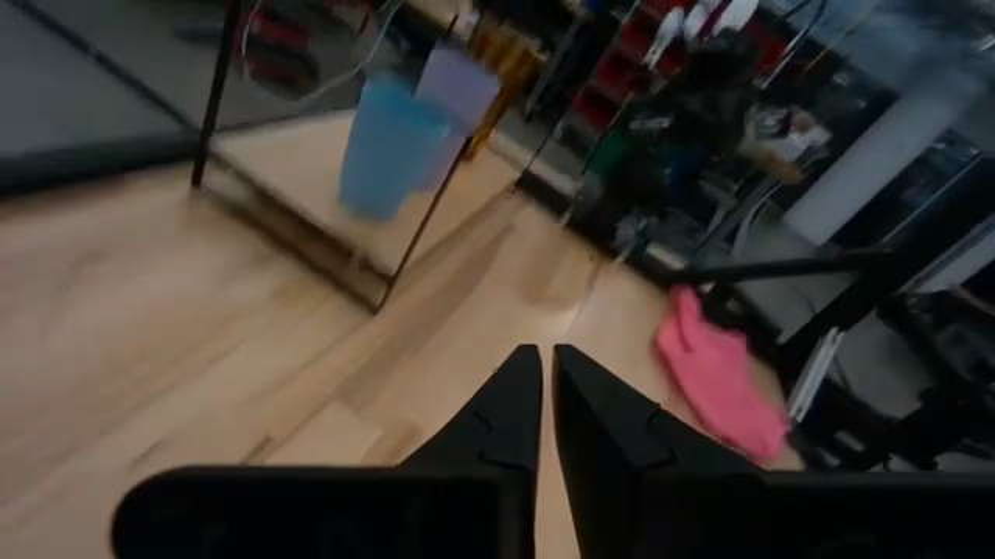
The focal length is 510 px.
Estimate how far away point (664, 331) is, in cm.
66.7
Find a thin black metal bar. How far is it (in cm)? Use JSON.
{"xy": [226, 47], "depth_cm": 38.4}
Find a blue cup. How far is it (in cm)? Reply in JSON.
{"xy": [401, 126], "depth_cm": 39.6}
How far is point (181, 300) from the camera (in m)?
0.35
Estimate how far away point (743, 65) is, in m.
0.58
